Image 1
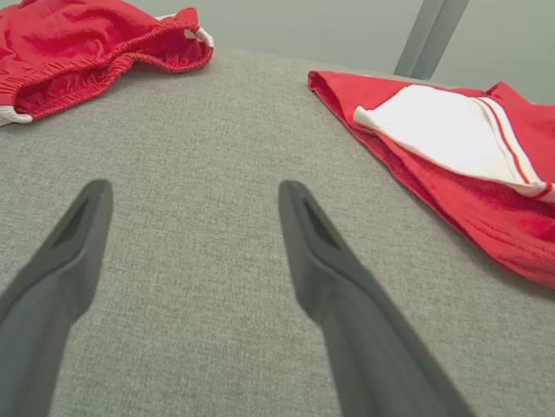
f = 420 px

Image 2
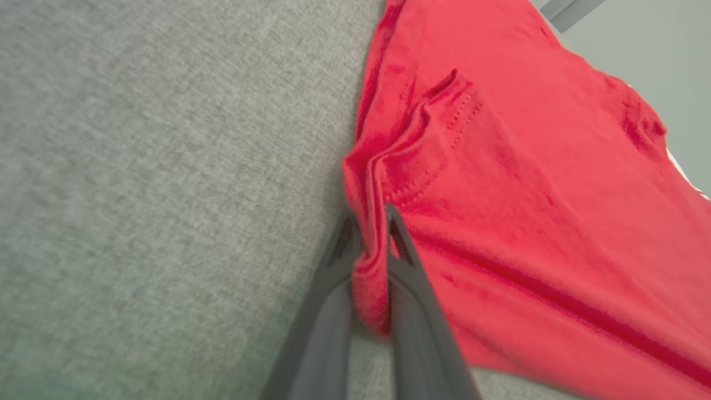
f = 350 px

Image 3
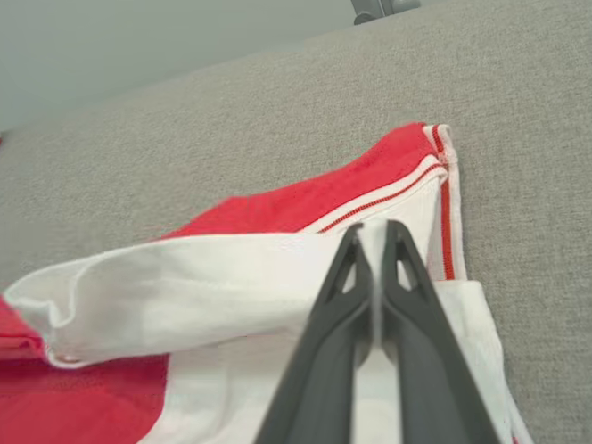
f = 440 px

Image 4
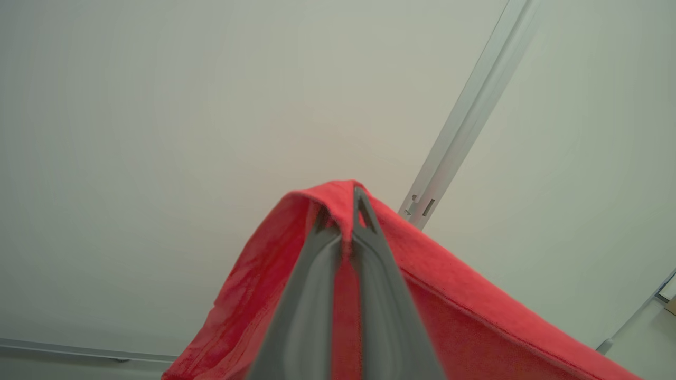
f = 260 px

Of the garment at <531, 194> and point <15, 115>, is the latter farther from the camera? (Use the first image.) no
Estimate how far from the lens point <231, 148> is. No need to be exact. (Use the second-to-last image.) 282 millimetres
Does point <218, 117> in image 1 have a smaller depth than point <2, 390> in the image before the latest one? no
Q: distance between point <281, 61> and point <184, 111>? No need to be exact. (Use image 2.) 34 millimetres
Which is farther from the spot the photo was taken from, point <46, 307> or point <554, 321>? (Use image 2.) point <554, 321>
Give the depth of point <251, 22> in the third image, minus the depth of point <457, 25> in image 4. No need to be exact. 336 millimetres
